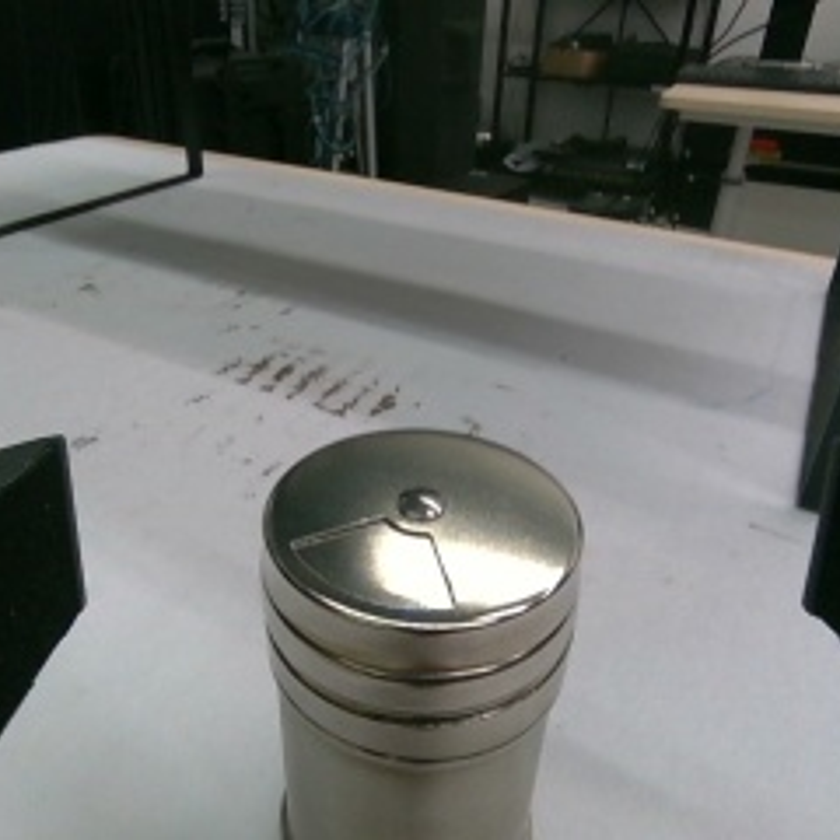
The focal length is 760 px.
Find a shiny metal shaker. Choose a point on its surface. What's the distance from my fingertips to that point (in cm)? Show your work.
Where the fingertips would meet: at (430, 462), depth ≈ 11.2 cm
Shiny metal shaker: at (418, 523), depth ≈ 9.5 cm
Forward = object depth − fingertip depth = 9.5 − 11.2 = -1.7 cm
Right of the fingertips ≈ -0.3 cm
Down from the fingertips ≈ 0.7 cm
Total distance = √(forward² + right² + down²) = √((-1.7)² + (-0.3)² + 0.7²) = 1.9 cm
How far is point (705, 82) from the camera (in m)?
1.32
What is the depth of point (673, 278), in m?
0.40
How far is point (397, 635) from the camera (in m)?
0.08
